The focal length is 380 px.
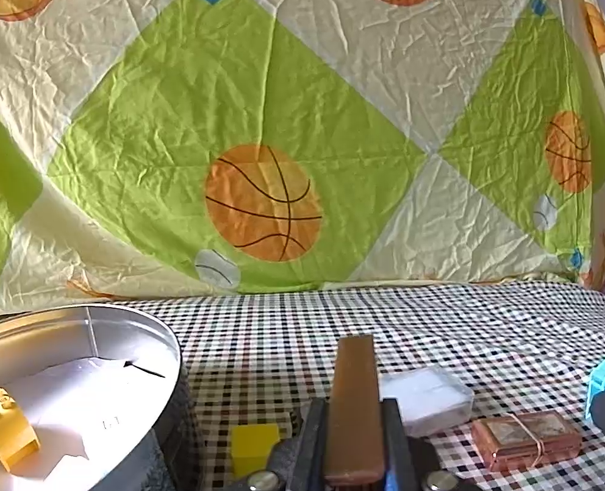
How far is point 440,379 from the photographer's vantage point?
0.252m

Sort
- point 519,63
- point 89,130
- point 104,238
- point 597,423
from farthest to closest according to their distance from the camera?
point 519,63 > point 104,238 > point 89,130 > point 597,423

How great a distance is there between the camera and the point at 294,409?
25.9 cm

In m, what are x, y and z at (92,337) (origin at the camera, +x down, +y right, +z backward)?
(0.074, -0.196, -0.298)

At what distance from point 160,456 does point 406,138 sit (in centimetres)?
49.0

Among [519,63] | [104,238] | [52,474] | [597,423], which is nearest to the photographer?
[597,423]

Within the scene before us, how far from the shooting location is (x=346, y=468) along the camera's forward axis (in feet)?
0.272

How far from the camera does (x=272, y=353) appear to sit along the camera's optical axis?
35.1 centimetres

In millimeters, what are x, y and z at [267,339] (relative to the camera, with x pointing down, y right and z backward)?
(98, -38, -387)

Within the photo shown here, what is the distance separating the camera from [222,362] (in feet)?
1.097

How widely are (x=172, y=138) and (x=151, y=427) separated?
390 millimetres

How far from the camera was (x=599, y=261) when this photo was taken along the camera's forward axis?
0.617 m

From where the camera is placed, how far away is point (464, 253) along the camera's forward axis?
0.558 meters

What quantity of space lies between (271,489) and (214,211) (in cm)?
43.3

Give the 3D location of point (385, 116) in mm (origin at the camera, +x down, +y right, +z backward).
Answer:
(-185, 109, -493)

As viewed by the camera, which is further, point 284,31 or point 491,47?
point 491,47

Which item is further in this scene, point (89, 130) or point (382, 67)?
point (382, 67)

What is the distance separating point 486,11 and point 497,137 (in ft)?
0.766

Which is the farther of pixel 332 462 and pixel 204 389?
pixel 204 389

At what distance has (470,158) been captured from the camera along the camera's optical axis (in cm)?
52.8

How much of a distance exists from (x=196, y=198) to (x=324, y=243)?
186 mm

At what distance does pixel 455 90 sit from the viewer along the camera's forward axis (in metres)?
0.504

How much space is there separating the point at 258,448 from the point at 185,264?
0.357 meters
